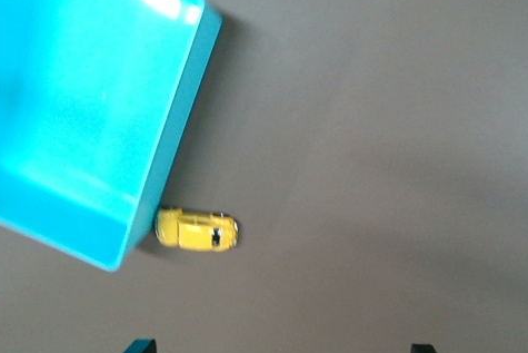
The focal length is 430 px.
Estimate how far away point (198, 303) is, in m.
0.62
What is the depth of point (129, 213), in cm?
58.7
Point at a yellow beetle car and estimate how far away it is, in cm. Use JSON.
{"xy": [197, 232], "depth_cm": 55.3}
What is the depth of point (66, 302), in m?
0.63
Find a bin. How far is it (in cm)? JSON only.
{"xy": [63, 98], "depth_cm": 55.2}
